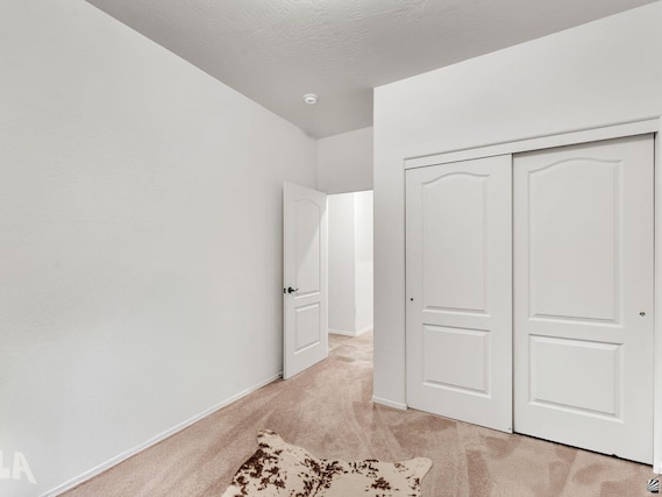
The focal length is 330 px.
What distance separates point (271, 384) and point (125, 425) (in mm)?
1366

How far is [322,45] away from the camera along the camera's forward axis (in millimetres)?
2275

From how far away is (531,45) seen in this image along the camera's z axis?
2230 millimetres

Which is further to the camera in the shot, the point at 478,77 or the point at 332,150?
the point at 332,150

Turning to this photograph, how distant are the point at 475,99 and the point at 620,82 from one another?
0.82 m

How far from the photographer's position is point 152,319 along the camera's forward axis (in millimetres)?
2231

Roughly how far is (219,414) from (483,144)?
2904mm

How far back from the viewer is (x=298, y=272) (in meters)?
3.50

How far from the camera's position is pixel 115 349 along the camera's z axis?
202cm

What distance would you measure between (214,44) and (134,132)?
2.70ft

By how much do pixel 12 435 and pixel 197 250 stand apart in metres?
1.42

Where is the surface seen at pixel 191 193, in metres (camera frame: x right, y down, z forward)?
(-1.08, -0.42, 2.51)

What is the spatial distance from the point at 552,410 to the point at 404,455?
41.7 inches

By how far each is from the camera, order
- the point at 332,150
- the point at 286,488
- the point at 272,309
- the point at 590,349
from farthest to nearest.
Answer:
1. the point at 332,150
2. the point at 272,309
3. the point at 590,349
4. the point at 286,488

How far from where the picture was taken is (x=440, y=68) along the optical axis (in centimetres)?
254

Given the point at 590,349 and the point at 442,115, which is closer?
the point at 590,349

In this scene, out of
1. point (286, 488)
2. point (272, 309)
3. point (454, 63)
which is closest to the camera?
point (286, 488)

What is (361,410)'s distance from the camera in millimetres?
2670

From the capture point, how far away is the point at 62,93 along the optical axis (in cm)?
179

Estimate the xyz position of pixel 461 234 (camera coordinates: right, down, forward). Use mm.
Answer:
(996, -107, 2504)

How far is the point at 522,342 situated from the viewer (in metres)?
2.31

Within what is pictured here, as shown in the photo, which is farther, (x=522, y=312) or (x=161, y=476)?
(x=522, y=312)

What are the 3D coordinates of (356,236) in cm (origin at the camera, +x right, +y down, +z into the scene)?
(40, -18, 517)
